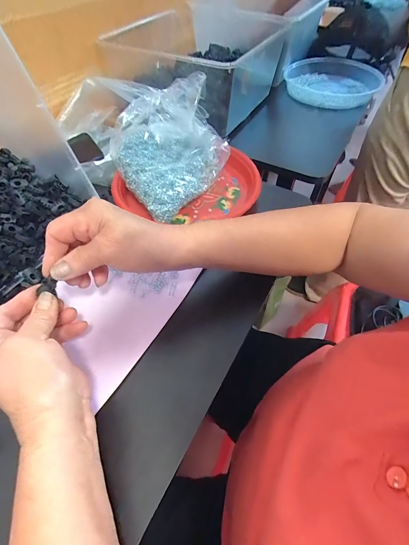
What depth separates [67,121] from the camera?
488 mm

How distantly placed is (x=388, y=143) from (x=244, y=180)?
1.221ft

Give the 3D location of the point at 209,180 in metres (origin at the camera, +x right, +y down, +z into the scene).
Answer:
(0.009, -0.163, 0.477)

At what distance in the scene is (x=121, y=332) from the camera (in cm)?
32.5

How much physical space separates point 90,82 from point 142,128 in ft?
0.45

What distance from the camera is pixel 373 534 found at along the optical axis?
15.4 centimetres

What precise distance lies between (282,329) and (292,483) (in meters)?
0.95

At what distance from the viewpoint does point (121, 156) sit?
0.45 metres

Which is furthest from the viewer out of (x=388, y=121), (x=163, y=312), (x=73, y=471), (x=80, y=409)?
(x=388, y=121)

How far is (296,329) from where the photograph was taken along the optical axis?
109.8 cm

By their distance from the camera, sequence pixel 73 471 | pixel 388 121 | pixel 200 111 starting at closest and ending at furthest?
pixel 73 471, pixel 200 111, pixel 388 121

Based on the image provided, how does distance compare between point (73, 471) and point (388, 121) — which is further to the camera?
point (388, 121)

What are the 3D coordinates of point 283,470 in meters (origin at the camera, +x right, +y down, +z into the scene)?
(0.069, 0.172, 0.234)

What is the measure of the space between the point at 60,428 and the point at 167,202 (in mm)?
310

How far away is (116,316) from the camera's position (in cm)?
33.3

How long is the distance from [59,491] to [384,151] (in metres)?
0.77

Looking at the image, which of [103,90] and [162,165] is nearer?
[162,165]

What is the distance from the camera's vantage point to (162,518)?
0.39 metres

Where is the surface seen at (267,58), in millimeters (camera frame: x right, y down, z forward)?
(141, -479, 604)

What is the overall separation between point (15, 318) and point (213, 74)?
19.69 inches

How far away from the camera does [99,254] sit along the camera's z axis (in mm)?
237

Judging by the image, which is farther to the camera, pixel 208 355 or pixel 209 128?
pixel 209 128

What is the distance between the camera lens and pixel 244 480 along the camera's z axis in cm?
30.2
